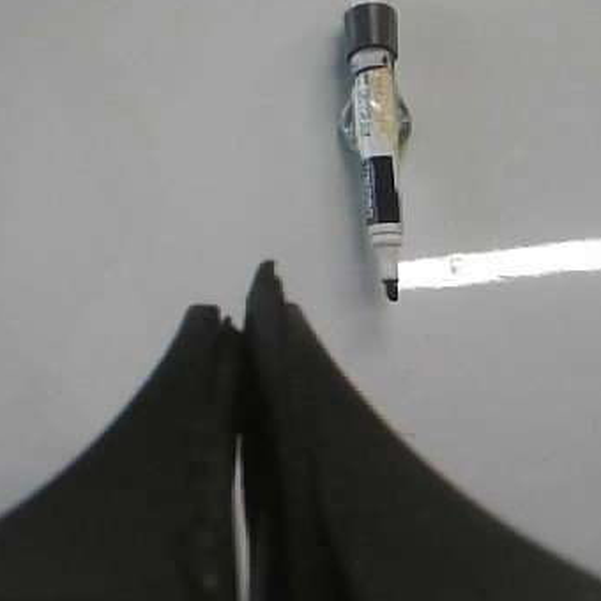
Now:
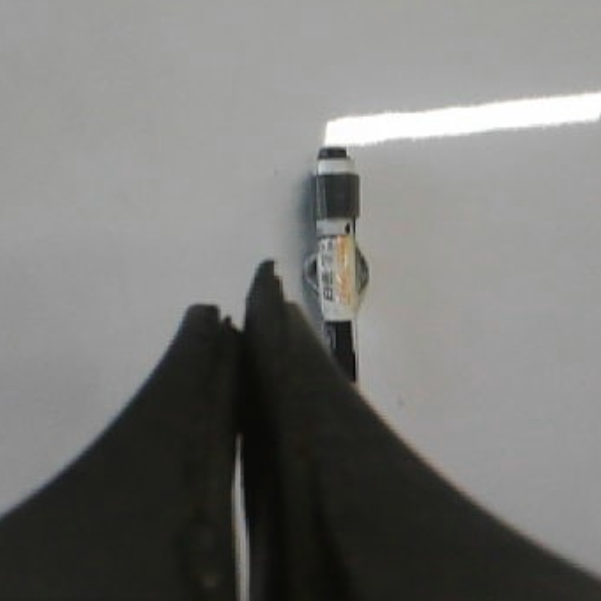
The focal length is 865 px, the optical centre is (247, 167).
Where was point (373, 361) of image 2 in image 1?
[422, 222]
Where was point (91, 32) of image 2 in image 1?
out of view
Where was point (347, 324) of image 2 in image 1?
[387, 160]
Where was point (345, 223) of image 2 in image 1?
[382, 54]
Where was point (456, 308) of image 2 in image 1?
[513, 160]
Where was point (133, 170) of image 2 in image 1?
[158, 32]
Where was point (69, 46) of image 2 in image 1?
out of view
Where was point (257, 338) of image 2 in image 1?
on the gripper
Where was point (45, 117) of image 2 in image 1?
out of view
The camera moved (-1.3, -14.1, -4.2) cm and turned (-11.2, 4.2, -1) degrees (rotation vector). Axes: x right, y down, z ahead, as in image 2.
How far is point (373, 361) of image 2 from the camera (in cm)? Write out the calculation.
Same point in image 1: (422, 222)
Lens distortion: small
With the camera's turn undone = (422, 222) rotated by (11.2, -4.2, 1) degrees = (358, 55)
Shift in y = 55 - 361 = -306 px
Pixels from centre = 55 - 167 = -112 px
Depth = (focal length × move down - pixels from centre × move ahead) / shift = (865 × (-14.1) - (-112) × (-4.2)) / (-306) = (-12196.5 - 470.4) / (-306) = -12666.9 / (-306) = 41.4 cm
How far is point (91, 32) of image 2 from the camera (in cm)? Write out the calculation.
Same point in image 1: out of view, so can't triangulate
Depth ≈ 42.0 cm
